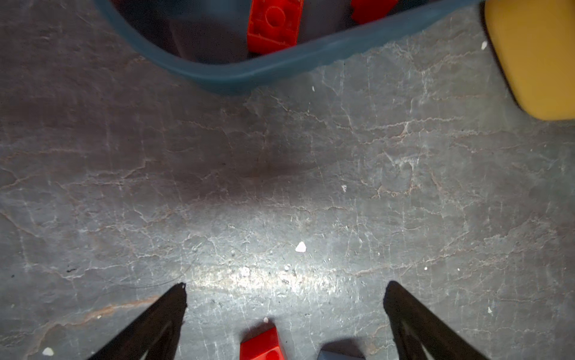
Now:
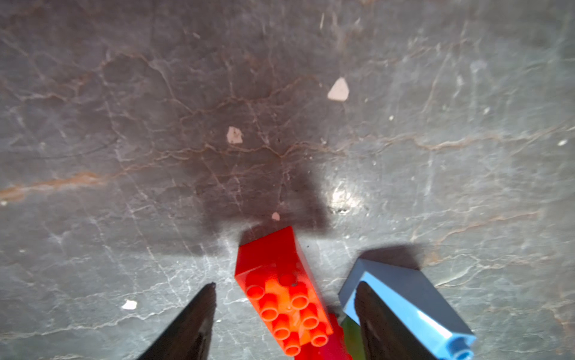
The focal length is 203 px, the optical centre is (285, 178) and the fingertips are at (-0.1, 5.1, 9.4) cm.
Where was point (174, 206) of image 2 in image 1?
[204, 315]
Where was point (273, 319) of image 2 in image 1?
out of view
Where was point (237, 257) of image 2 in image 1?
[239, 352]
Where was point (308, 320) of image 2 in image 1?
out of view
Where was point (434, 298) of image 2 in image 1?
out of view
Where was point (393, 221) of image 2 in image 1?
[340, 320]
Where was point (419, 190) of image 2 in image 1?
[352, 299]
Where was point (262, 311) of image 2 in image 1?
out of view
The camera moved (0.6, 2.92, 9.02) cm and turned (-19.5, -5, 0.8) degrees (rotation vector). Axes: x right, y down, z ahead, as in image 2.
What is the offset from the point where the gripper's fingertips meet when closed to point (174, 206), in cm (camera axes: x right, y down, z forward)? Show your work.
Same point in image 1: (204, 315)
Lens distortion: small
Corrected for the turn = (204, 315) rotated by (19.5, 5, -0.8) degrees = (235, 229)
Parallax in x = 235 - 174 = 61 px
Pixels from centre = 235 - 285 = -50 px
Depth = (focal length * move right - pixels from centre * move ahead) / parallax = (203 * 0.6 - (-50) * 9.02) / 61 = (121.8 - (-451)) / 61 = 572.8 / 61 = 9.4 cm
Right of the camera = (x - centre x) * depth / focal length = (174 - 285) * 9.4 / 203 = -5.1 cm
Down from the camera = (y - centre y) * depth / focal length = (206 - 178) * 9.4 / 203 = 1.3 cm
From the fingertips = (right, down, depth) - fingertips = (-5.1, 1.3, 9.4) - (-0.1, 5.1, 9.4) = (-5.0, -3.8, 0.0) cm
Would closing now pinch that exact spot? no
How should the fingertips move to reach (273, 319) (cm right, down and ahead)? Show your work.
Same point in image 1: out of view, so can't triangulate
Estimated depth: about 10.0 cm
Right of the camera: about -0.6 cm
Down from the camera: about 6.5 cm
From the fingertips = (right, down, depth) - fingertips = (-0.6, 6.5, 10.0) - (-0.1, 5.1, 9.4) = (-0.5, 1.4, 0.6) cm
Would closing now pinch that exact spot? maybe
